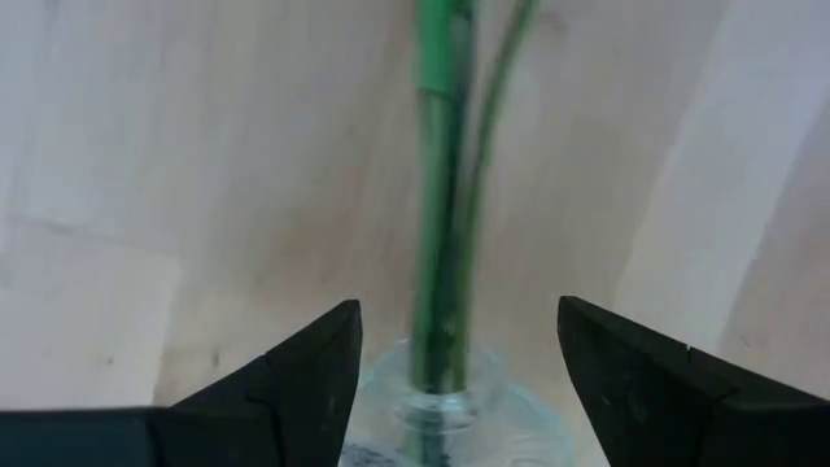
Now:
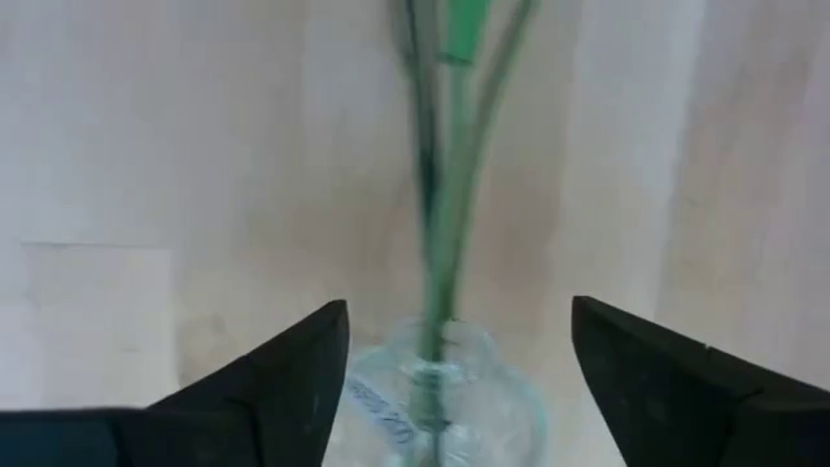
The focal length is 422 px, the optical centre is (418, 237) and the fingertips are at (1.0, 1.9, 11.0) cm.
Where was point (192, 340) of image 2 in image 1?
[179, 363]
